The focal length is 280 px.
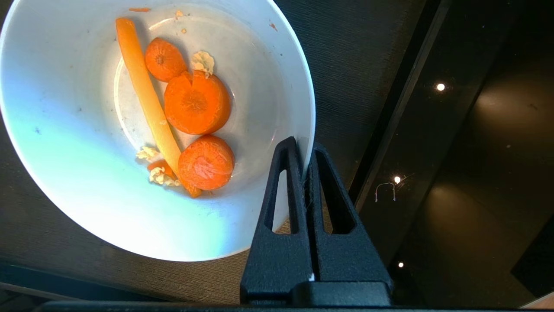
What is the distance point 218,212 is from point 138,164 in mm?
52

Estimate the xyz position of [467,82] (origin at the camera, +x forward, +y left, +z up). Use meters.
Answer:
(0.145, -0.099, 0.040)

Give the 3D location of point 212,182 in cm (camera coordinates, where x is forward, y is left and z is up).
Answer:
(15.1, 3.6, -1.3)

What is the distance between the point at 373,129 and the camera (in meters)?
0.154

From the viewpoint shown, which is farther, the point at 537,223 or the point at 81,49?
the point at 537,223

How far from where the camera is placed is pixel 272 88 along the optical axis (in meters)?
0.143

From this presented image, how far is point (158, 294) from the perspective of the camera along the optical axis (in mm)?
190

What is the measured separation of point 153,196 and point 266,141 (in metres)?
0.067

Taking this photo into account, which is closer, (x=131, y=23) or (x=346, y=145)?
(x=131, y=23)

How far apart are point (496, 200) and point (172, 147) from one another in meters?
0.191

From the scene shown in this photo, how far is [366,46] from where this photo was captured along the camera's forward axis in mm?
142

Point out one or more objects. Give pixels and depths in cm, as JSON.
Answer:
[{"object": "white bowl", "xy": [143, 130], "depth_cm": 15.4}, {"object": "carrot scraps", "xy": [190, 112], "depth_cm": 14.3}]

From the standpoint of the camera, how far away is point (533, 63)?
14.0 cm

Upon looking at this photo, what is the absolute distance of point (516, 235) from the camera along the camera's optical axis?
0.172m

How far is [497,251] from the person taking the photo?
0.177 metres

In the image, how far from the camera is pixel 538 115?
0.147 metres

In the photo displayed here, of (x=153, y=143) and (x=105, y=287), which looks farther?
(x=105, y=287)

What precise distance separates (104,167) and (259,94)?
3.38 inches
